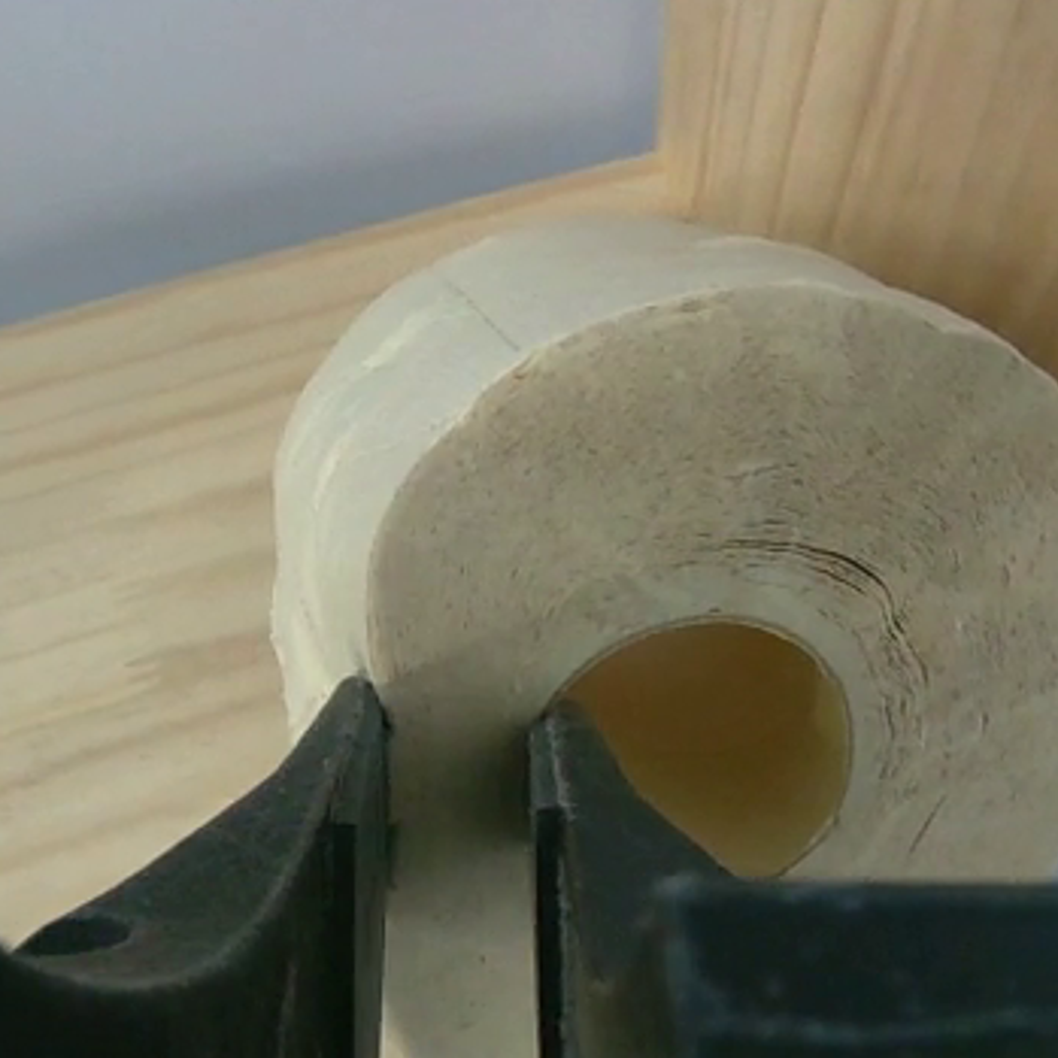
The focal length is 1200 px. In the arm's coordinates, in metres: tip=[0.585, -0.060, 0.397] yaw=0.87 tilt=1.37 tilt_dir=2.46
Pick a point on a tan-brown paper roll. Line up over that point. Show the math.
Tan-brown paper roll: at (698, 480)
Where the gripper would land: (498, 710)
Offset right in the image: about 0.024 m
Offset up in the image: about 0.011 m
Image right, in the arm's axes = (cos(yaw), sin(yaw)) = (cos(0.87), sin(0.87)) = (0.645, 0.764)
Image up, in the arm's axes = (-sin(yaw), cos(yaw)) = (-0.764, 0.645)
Move = offset right * image right + offset up * image up = 0.024 * (0.645, 0.764) + 0.011 * (-0.764, 0.645) = (0.007, 0.025) m
Goal = tip + move = (0.585, -0.060) + (0.007, 0.025) = (0.592, -0.035) m
Distance to move = sqrt(0.007^2 + 0.025^2) = 0.026 m
Lined up before moving (within 0.02 m)? 0.026 >= 0.02, so no
